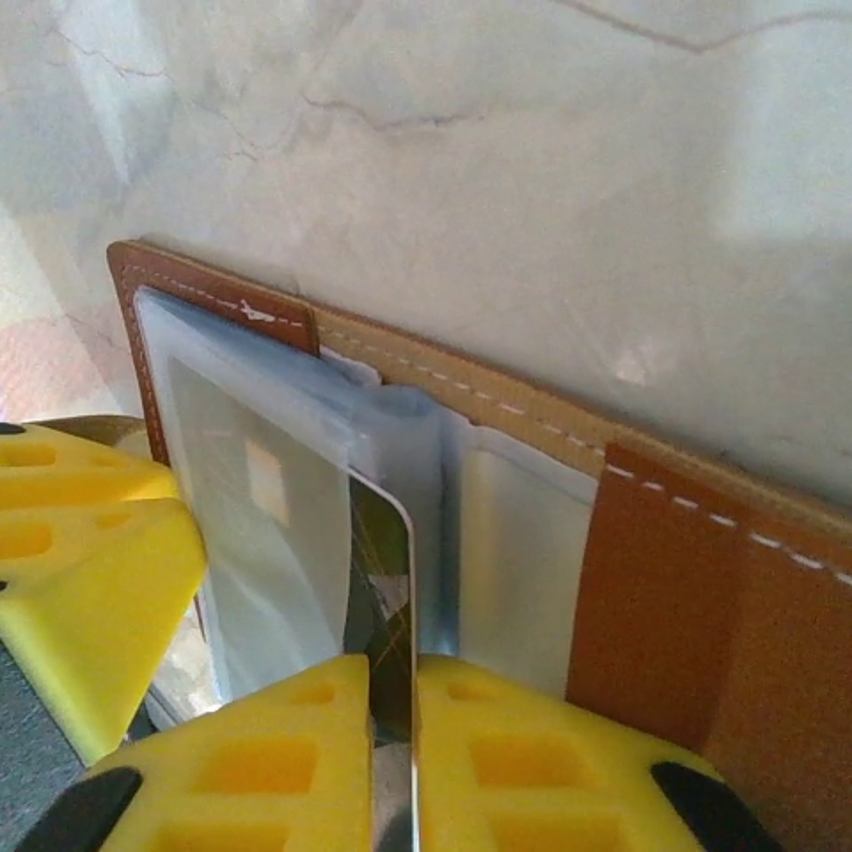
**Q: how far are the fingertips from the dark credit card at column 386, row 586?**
It's 0.8 inches.

